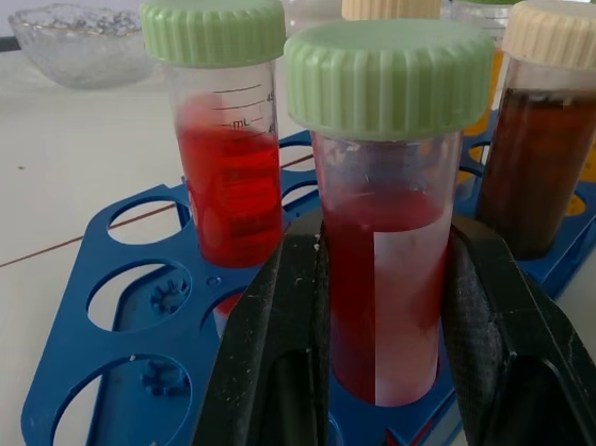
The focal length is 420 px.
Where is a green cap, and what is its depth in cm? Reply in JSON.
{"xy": [205, 30], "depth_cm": 10.2}
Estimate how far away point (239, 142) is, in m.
0.122
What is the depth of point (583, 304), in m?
0.176
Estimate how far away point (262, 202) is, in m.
0.136
